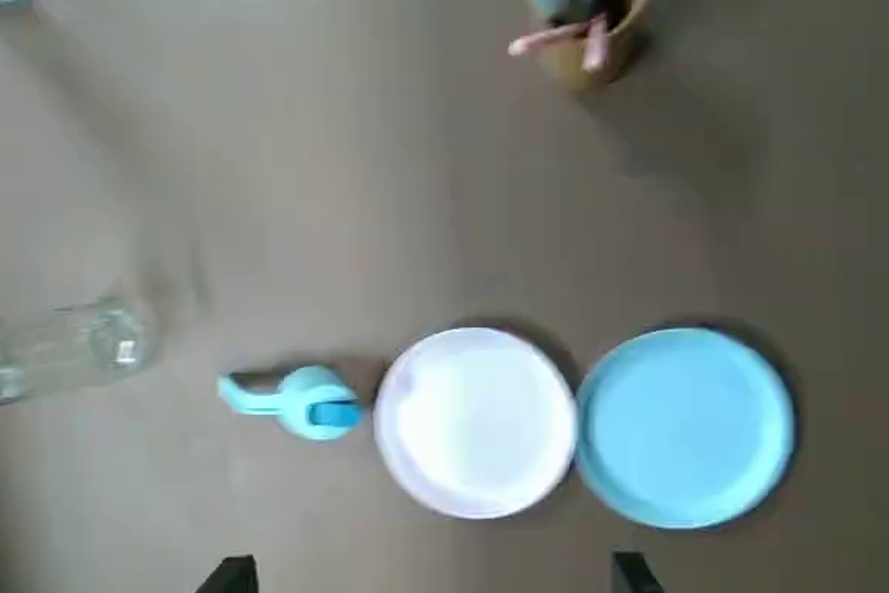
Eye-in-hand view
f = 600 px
range to the lid from gripper tips = 0.409 meters
